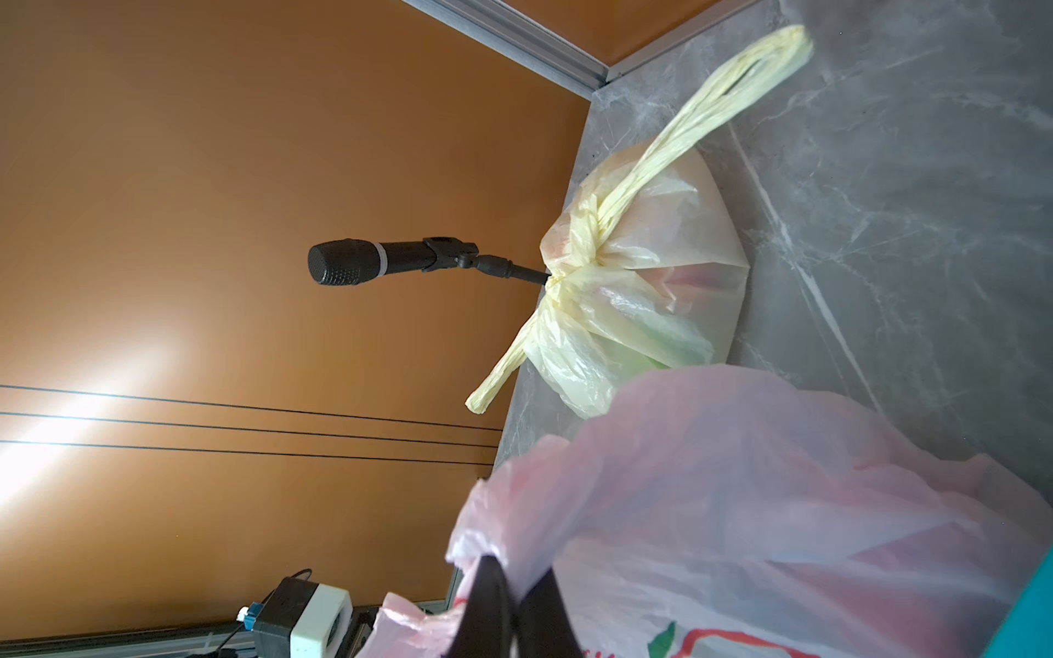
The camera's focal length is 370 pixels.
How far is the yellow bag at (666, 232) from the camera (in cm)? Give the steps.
Physical size: about 16.0 cm
Opposite edges: (578, 191), (747, 271)
Size in pixels = sqrt((747 - 578)^2 + (271 - 191)^2) = 187 px
Distance = focal length * physical size / size in pixels = 370 * 16.0 / 187 = 31.7 cm
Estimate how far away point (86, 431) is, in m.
0.525
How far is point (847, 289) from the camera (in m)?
0.246
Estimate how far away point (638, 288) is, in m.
0.317
